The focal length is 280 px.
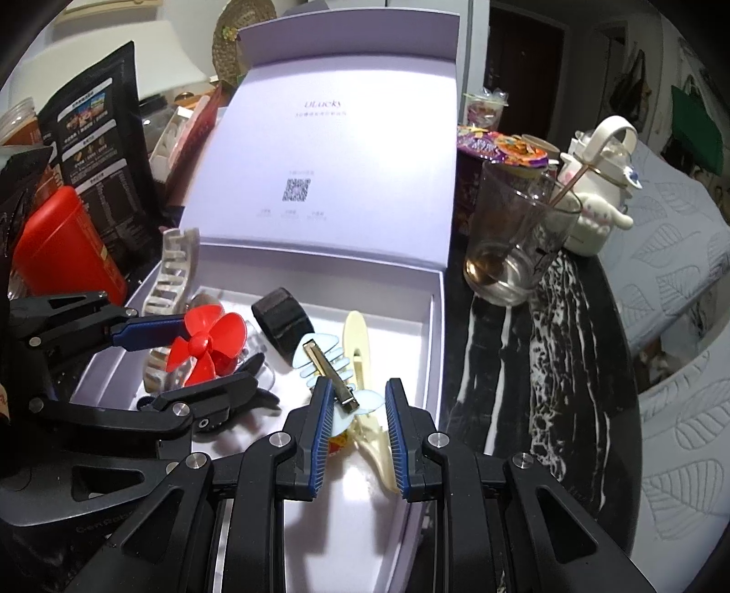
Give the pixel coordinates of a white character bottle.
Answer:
[602, 192]

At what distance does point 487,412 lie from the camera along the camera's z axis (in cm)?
17.2

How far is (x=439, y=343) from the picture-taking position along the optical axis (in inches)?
5.75

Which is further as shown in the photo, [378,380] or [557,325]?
[557,325]

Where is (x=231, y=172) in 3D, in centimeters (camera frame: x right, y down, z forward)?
(-10.8, -11.7, 19.9)

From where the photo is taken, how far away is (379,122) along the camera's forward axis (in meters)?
0.183

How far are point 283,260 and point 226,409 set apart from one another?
119mm

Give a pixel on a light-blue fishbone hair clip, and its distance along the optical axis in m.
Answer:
(333,369), 0.133 m

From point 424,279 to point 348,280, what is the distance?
5.3 centimetres

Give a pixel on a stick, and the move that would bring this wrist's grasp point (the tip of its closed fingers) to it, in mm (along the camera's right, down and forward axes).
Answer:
[568,188], offset (171, -138, 38)

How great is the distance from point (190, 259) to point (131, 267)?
190 mm

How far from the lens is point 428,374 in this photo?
0.495 feet

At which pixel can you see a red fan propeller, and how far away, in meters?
[205, 345], 0.124 meters

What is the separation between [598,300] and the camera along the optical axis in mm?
237

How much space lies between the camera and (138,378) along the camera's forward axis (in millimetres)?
174

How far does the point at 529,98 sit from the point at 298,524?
381.8 centimetres

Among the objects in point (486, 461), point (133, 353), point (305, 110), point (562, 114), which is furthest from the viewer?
point (562, 114)

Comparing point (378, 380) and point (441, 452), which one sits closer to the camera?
point (441, 452)

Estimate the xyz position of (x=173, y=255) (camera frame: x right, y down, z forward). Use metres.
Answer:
(-0.137, -0.041, 0.171)

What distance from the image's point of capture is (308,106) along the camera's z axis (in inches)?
7.61

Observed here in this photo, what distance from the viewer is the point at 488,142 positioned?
0.244m

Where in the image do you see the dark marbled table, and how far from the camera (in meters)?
(547, 365), 0.192 meters

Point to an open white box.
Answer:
[424,318]
